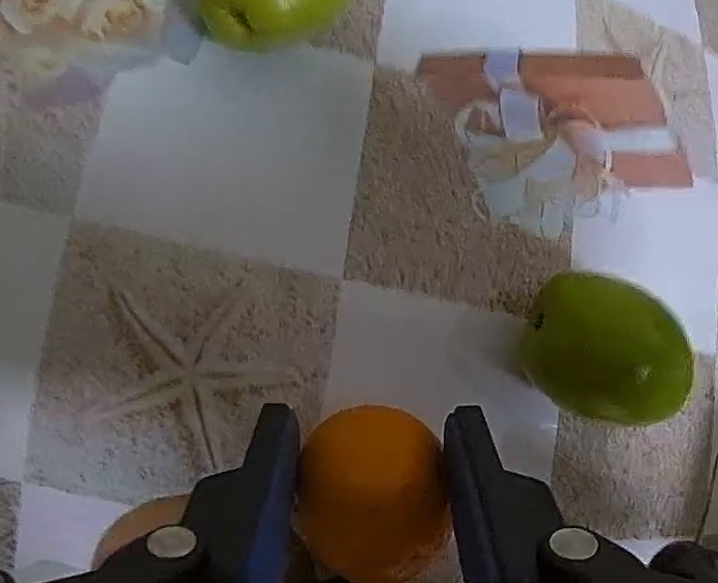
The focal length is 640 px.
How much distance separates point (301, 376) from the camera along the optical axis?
0.15 m

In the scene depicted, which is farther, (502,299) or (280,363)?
(502,299)

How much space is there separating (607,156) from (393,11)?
0.265ft

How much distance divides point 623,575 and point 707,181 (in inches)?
6.99

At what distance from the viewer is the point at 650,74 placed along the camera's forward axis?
0.20m

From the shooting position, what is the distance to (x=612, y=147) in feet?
0.62

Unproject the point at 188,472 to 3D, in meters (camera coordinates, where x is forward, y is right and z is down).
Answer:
(0.137, -0.038, 0.041)

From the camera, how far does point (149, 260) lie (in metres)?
0.14

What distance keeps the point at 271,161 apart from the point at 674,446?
0.15 meters

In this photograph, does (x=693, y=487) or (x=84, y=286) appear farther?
(x=693, y=487)

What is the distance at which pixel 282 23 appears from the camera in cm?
13.6

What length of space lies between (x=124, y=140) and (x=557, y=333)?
0.368ft

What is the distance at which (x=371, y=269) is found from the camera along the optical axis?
0.519 feet

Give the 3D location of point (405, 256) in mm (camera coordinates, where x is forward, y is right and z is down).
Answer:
(162, 12, -9)

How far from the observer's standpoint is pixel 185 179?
0.481 ft

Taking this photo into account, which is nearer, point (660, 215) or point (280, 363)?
point (280, 363)

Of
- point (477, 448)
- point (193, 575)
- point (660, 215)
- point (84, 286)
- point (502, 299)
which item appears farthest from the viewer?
point (660, 215)

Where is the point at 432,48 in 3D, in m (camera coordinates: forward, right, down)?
(0.174, 0.021, -0.070)

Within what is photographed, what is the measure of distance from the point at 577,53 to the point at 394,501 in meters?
0.15

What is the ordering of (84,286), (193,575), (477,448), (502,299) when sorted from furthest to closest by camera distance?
(502,299) > (84,286) > (477,448) > (193,575)

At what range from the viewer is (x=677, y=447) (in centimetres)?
18.2

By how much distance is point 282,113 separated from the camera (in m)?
0.16
